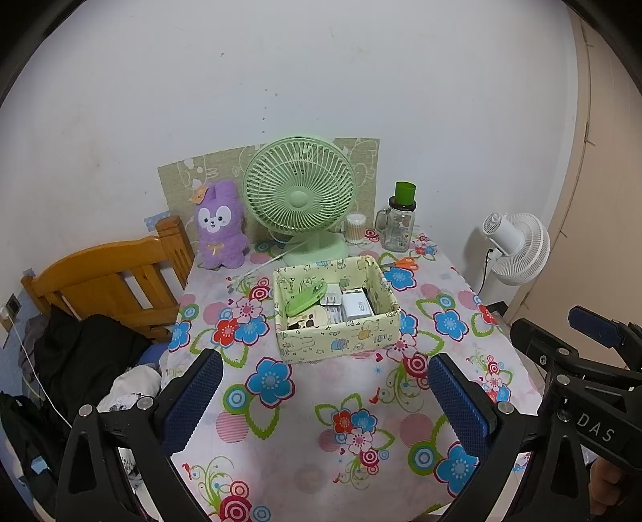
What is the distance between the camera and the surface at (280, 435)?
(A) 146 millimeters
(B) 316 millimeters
(B)

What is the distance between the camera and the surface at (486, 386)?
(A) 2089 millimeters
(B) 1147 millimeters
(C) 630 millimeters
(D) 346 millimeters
(D)

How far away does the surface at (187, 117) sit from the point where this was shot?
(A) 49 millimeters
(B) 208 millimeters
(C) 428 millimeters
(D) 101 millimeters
(C)

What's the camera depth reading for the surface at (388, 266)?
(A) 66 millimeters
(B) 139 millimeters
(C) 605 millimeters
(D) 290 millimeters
(C)

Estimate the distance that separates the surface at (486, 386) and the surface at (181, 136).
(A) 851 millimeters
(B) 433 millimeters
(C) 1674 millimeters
(A)

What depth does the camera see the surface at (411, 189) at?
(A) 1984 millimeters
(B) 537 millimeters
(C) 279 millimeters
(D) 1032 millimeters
(B)

